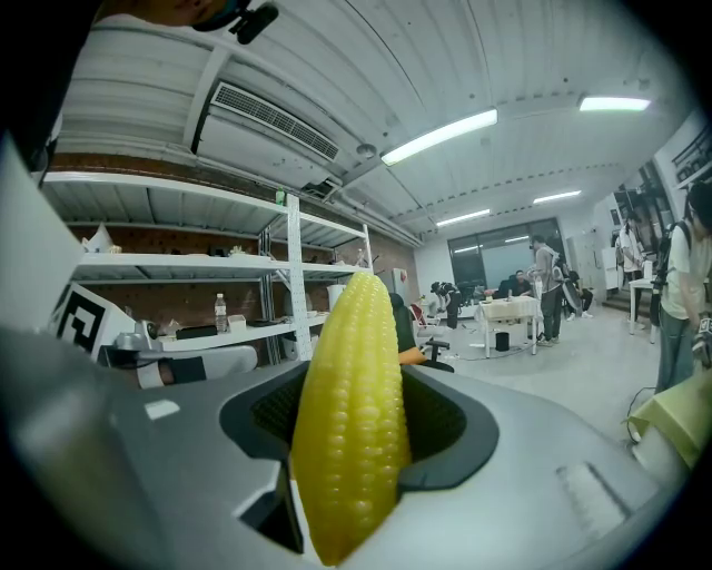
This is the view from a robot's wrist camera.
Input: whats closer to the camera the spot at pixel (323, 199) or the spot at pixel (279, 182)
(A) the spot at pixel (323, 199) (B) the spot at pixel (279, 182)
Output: B
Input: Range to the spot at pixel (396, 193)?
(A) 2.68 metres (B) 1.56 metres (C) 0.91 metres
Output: A
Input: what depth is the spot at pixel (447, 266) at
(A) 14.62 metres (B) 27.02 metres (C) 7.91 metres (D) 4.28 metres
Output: D
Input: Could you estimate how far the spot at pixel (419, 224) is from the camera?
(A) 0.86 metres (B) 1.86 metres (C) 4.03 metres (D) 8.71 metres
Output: C
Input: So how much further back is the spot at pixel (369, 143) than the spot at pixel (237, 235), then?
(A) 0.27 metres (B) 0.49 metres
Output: A
